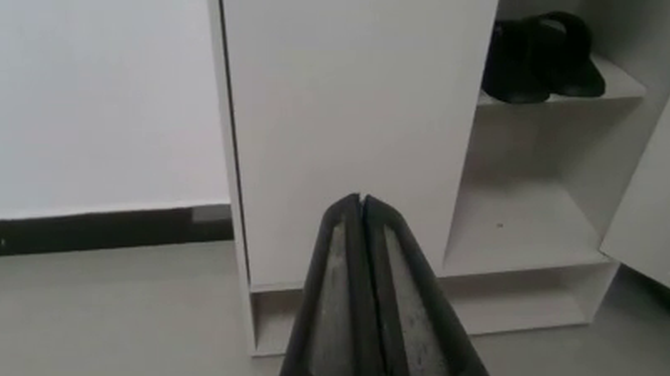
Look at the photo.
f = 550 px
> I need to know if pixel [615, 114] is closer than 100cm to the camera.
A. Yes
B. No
A.
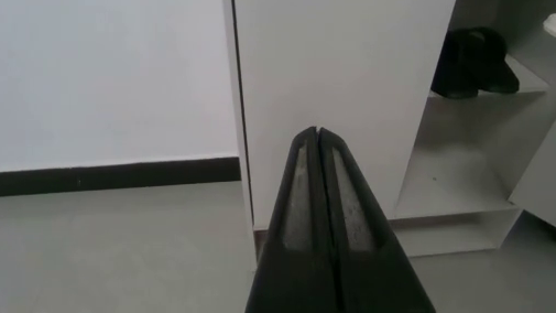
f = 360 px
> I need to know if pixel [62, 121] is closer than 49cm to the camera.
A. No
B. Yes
A.
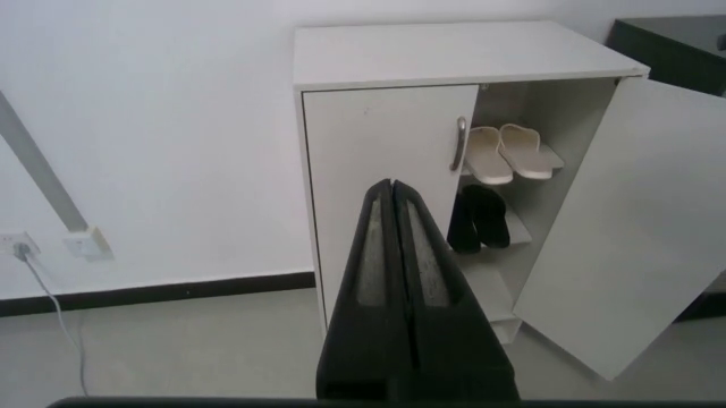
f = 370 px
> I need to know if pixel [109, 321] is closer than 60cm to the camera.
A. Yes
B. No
B.
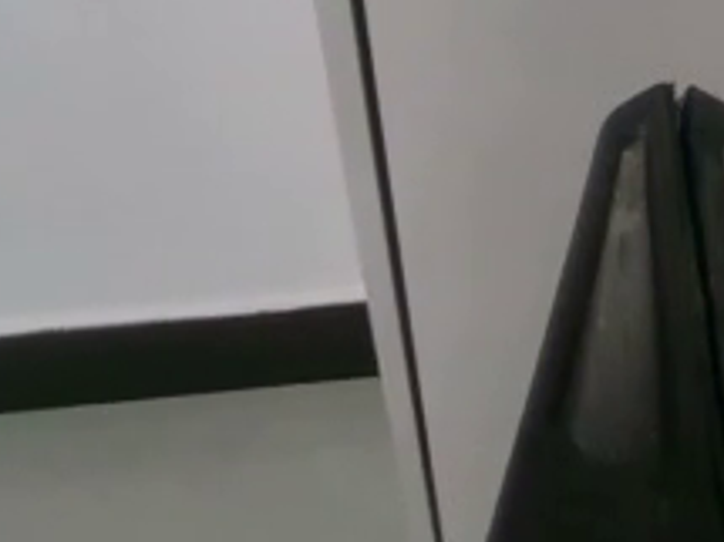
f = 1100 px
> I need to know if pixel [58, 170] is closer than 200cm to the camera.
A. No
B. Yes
B.
